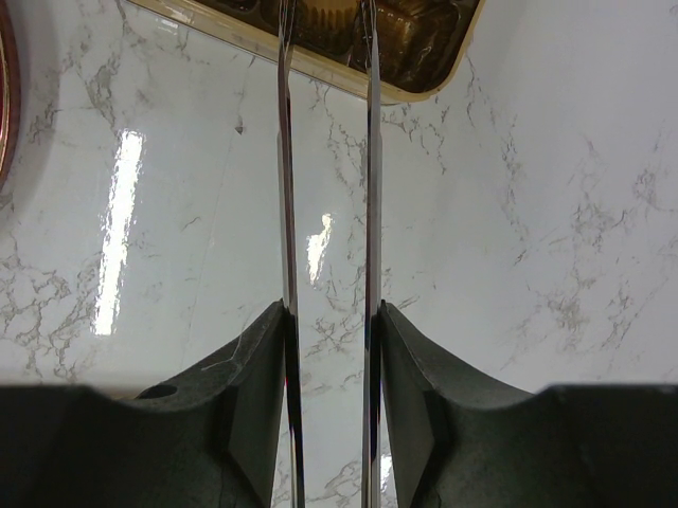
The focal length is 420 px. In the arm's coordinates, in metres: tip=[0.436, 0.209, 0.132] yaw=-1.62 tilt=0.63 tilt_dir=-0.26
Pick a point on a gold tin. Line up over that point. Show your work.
Gold tin: pixel (425, 34)
Going straight down, the gripper lands at: (305, 242)
Offset right in the picture: about 0.064 m
Offset up in the picture: about 0.115 m
Picture right, in the arm's axes = (cos(yaw), sin(yaw)) = (cos(-1.62), sin(-1.62)) = (-0.049, -0.999)
Picture up, in the arm's axes = (-sin(yaw), cos(yaw)) = (0.999, -0.049)
Move = offset right * picture right + offset up * picture up = 0.064 * (-0.049, -0.999) + 0.115 * (0.999, -0.049) = (0.112, -0.070) m
Target = tip + move = (0.436, 0.209) + (0.112, -0.070) = (0.548, 0.139) m
Length of the move = sqrt(0.112^2 + (-0.070)^2) = 0.132 m
Lined up already (within 0.02 m)? 0.132 >= 0.02, so no
